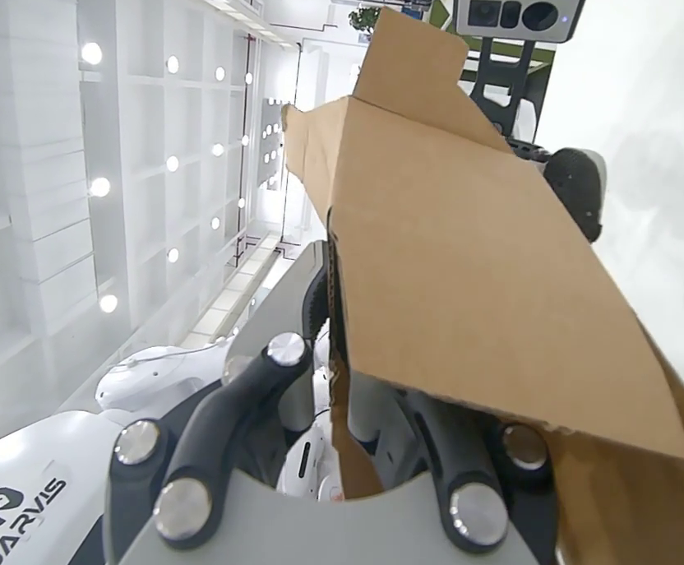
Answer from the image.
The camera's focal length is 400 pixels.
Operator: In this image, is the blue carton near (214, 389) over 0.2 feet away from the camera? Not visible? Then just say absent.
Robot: absent
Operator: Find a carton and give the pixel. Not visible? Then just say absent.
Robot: (477, 283)
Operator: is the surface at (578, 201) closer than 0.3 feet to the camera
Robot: no
